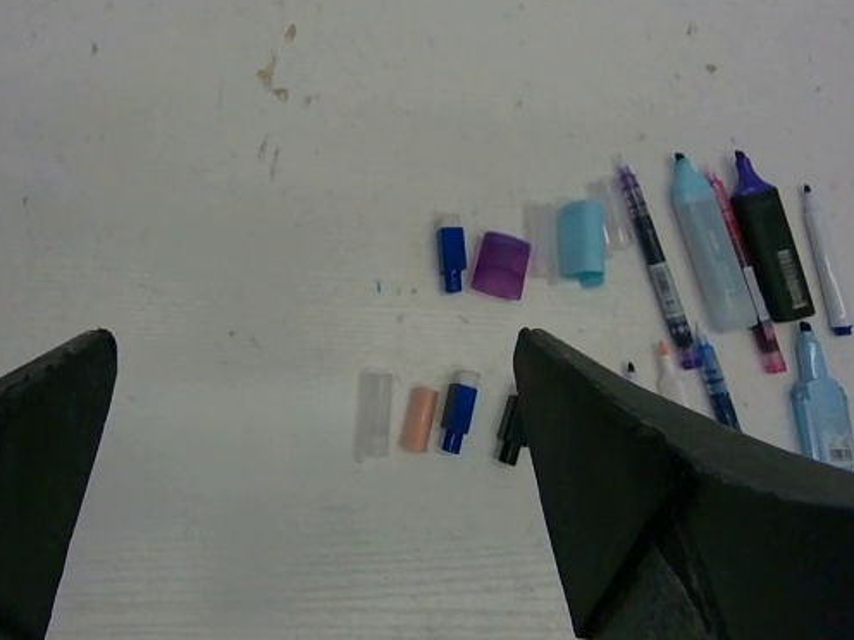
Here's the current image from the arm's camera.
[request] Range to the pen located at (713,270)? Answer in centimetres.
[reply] About 36 centimetres.
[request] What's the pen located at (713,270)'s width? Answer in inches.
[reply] About 1 inch.
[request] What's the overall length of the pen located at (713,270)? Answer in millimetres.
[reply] About 100 millimetres.
